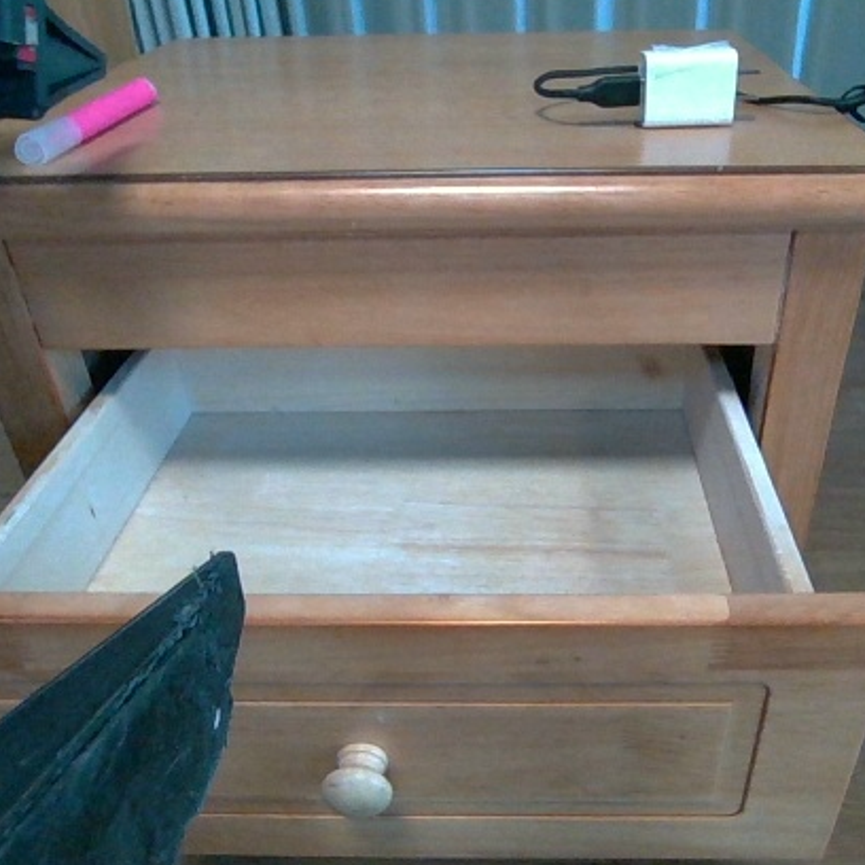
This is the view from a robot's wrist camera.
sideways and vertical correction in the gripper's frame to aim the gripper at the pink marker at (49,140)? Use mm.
left 227, down 29
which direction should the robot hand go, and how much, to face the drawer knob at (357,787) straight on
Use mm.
left 61, down 200
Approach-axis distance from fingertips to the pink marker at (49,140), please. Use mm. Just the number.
327
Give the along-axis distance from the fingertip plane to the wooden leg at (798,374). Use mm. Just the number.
297
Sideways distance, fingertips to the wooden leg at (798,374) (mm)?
right 138
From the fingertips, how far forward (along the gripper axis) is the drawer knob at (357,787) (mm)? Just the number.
109
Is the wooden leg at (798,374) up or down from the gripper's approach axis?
down
